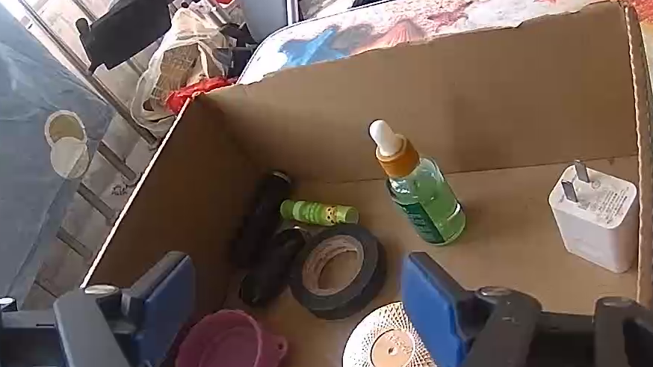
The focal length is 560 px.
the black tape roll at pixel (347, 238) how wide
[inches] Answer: Probably around 2.6 in.
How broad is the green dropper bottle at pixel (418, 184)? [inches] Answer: Maybe 1.3 in.
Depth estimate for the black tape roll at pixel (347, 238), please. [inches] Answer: It's roughly 15.1 in from the lens.
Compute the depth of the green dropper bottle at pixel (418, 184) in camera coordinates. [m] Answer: That's 0.318 m.
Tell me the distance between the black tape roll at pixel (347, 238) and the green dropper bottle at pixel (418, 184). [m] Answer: Best guess: 0.085 m.
